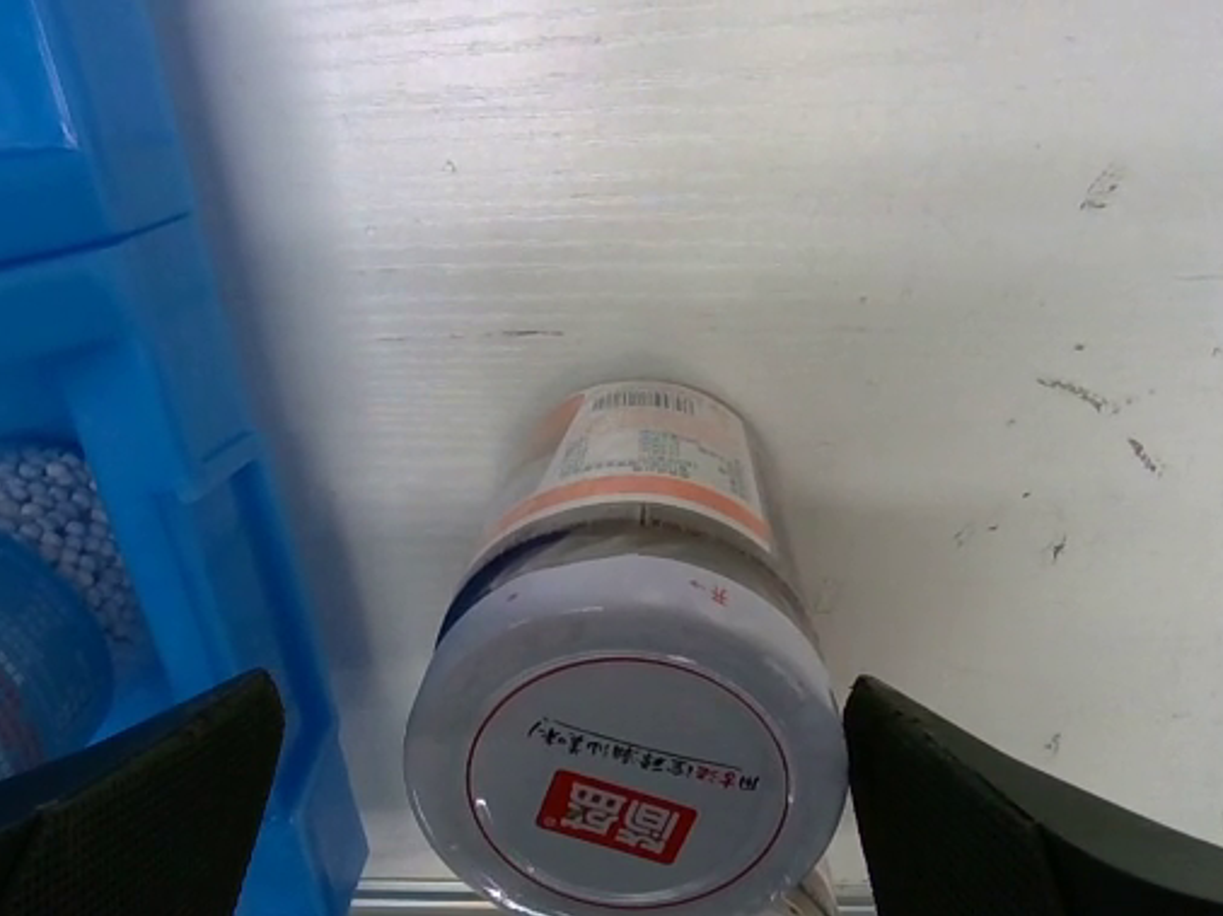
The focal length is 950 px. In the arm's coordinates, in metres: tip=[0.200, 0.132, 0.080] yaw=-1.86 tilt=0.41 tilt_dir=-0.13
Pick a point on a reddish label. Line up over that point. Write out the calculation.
Reddish label: pixel (603, 813)
Where the gripper would land: (560, 697)
Offset right in the picture ≈ 0.008 m
Offset up in the picture ≈ -0.004 m
Picture right, in the arm's axes = (cos(yaw), sin(yaw)) = (cos(-1.86), sin(-1.86)) = (-0.285, -0.958)
Picture up, in the arm's axes = (-sin(yaw), cos(yaw)) = (0.958, -0.285)
Move = offset right × picture right + offset up × picture up = 0.008 × (-0.285, -0.958) + (-0.004) × (0.958, -0.285) = (-0.006, -0.007) m
New position = tip + move = (0.200, 0.132) + (-0.006, -0.007) = (0.194, 0.125) m
Distance to move = √((-0.006)² + (-0.007)²) = 0.009 m
Lined up already (within 0.02 m)? 0.009 < 0.02, so yes
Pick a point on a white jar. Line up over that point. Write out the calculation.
White jar: pixel (629, 748)
Where the gripper would land: (560, 697)
Offset right in the picture ≈ 0.012 m
Offset up in the picture ≈ 0.008 m, after correcting for the viewing angle (in raw pixels, the point is below the landing spot)
Picture right, in the arm's axes = (cos(yaw), sin(yaw)) = (cos(-1.86), sin(-1.86)) = (-0.285, -0.958)
Picture up, in the arm's axes = (-sin(yaw), cos(yaw)) = (0.958, -0.285)
Move = offset right × picture right + offset up × picture up = 0.012 × (-0.285, -0.958) + 0.008 × (0.958, -0.285) = (0.004, -0.014) m
New position = tip + move = (0.200, 0.132) + (0.004, -0.014) = (0.204, 0.118) m
Distance to move = √(0.004² + (-0.014)²) = 0.015 m
Lined up already (within 0.02 m)? 0.015 < 0.02, so yes
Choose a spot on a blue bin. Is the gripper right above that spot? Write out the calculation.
Blue bin: pixel (76, 329)
Where the gripper would land: (560, 697)
Offset right in the picture ≈ -0.069 m
Offset up in the picture ≈ 0.054 m
Picture right, in the arm's axes = (cos(yaw), sin(yaw)) = (cos(-1.86), sin(-1.86)) = (-0.285, -0.958)
Picture up, in the arm's axes = (-sin(yaw), cos(yaw)) = (0.958, -0.285)
Move = offset right × picture right + offset up × picture up = -0.069 × (-0.285, -0.958) + 0.054 × (0.958, -0.285) = (0.071, 0.051) m
New position = tip + move = (0.200, 0.132) + (0.071, 0.051) = (0.271, 0.183) m
Distance to move = √(0.071² + 0.051²) = 0.087 m
Lined up (within 0.02 m)? 0.087 ≥ 0.02, so no
